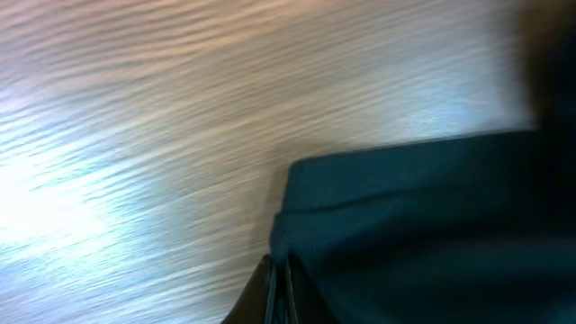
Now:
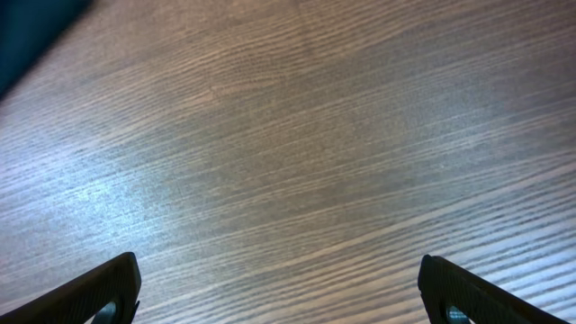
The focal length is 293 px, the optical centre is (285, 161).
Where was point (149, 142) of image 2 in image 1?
out of view
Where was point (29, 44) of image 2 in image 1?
out of view
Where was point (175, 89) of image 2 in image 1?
out of view
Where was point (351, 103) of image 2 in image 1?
[326, 107]
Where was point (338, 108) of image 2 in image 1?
[301, 116]
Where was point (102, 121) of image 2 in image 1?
out of view
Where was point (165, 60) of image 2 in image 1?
out of view
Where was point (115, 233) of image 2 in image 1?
out of view
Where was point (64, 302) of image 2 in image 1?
on the gripper
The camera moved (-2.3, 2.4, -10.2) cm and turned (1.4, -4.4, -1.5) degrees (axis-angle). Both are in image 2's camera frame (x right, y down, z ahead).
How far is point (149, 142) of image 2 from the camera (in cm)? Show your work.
Same point in image 1: out of view, so can't triangulate
Depth by eye ≈ 21.1 cm
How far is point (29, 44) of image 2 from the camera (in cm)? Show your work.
Same point in image 1: out of view, so can't triangulate
Depth by eye ≈ 21.7 cm
